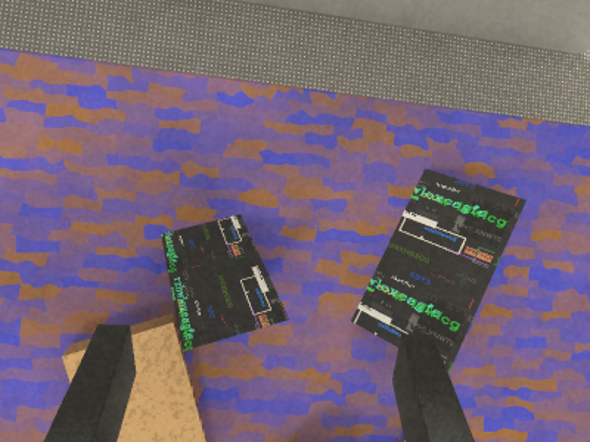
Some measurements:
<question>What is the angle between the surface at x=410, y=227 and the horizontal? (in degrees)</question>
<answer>47°.</answer>
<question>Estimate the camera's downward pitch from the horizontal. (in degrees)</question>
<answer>77°.</answer>
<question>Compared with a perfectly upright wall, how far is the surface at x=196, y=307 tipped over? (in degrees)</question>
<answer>29°.</answer>
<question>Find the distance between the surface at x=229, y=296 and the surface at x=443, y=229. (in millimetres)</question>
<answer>204 millimeters.</answer>
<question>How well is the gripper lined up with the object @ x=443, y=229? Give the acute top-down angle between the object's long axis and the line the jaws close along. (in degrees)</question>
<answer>64°.</answer>
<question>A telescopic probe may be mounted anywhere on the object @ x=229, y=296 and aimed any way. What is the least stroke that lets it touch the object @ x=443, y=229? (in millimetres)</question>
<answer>86 millimeters.</answer>
